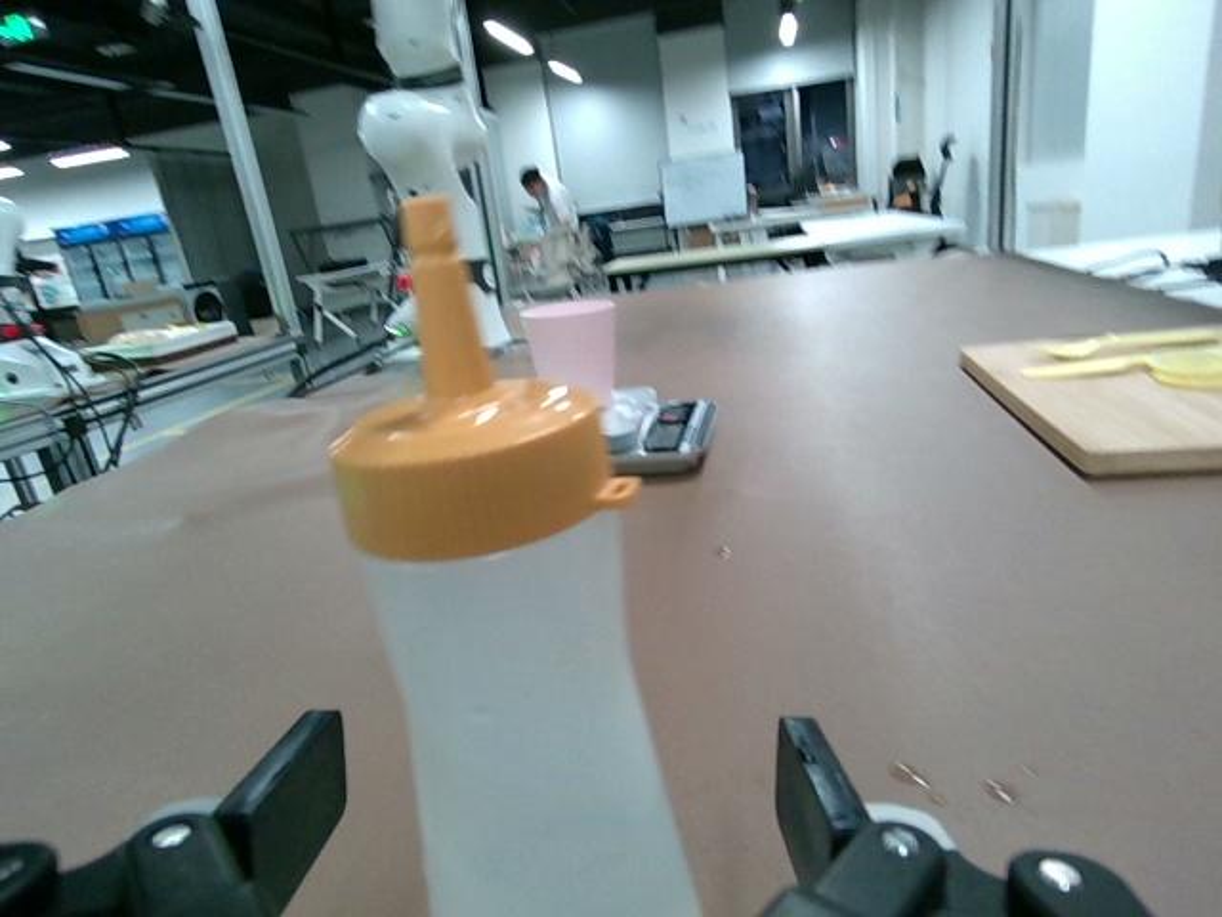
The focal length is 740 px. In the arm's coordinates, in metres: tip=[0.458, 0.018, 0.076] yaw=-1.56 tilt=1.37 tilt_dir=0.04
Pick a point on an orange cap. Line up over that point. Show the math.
Orange cap: at (482, 467)
Where the gripper would land: (567, 730)
Error right in the image ≈ 0.000 m
Error up in the image ≈ -0.024 m (measured in the arm's xy plane; from this camera angle, the point appears above the landing spot)
Image right, in the arm's axes = (cos(yaw), sin(yaw)) = (cos(-1.56), sin(-1.56)) = (0.011, -1.000)
Image up, in the arm's axes = (-sin(yaw), cos(yaw)) = (1.000, 0.011)
Move = error right × image right + error up × image up = 0.000 × (0.011, -1.000) + (-0.024) × (1.000, 0.011) = (-0.024, 0.000) m
Target = tip + move = (0.458, 0.018) + (-0.024, 0.000) = (0.434, 0.018) m
Length of the move = √((-0.024)² + 0.000²) = 0.024 m
Already lined up (within 0.02 m)? 0.024 ≥ 0.02, so no
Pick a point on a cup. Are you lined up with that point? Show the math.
Cup: at (569, 335)
Where the gripper would land: (567, 730)
Error right in the image ≈ -0.015 m
Error up in the image ≈ 0.442 m
Image right, in the arm's axes = (cos(yaw), sin(yaw)) = (cos(-1.56), sin(-1.56)) = (0.011, -1.000)
Image up, in the arm's axes = (-sin(yaw), cos(yaw)) = (1.000, 0.011)
Move = error right × image right + error up × image up = -0.015 × (0.011, -1.000) + 0.442 × (1.000, 0.011) = (0.442, 0.020) m
Target = tip + move = (0.458, 0.018) + (0.442, 0.020) = (0.900, 0.038) m
Length of the move = √(0.442² + 0.020²) = 0.442 m
Lined up (within 0.02 m)? 0.442 ≥ 0.02, so no
